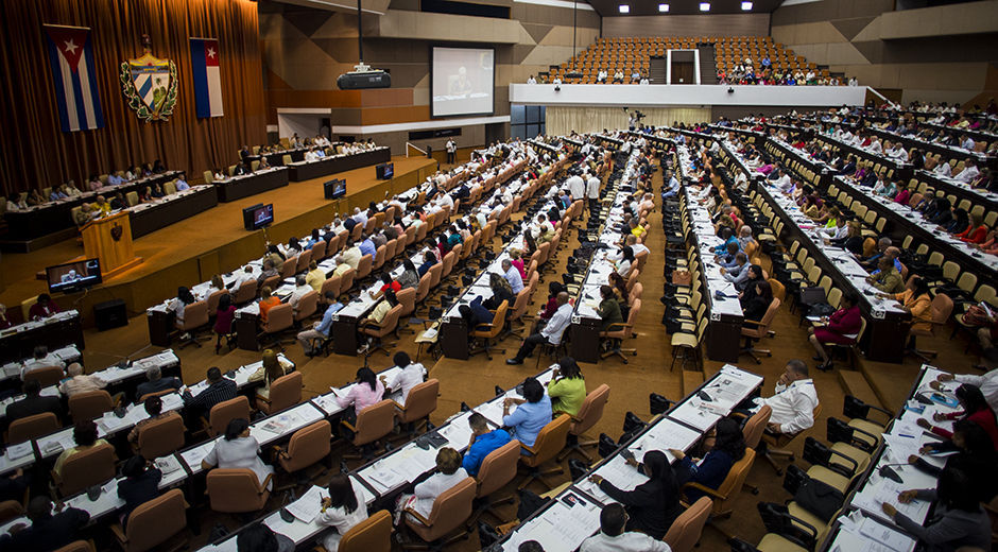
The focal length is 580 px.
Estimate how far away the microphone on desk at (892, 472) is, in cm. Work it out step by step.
Edges: (877, 470), (903, 479)
Real span ≈ 22.5 cm
Apparent span = √((903 - 877)² + (479 - 470)²) = 28 px
Depth = focal length × real span / apparent span = 580 × 22.5 / 28 = 466.1 cm
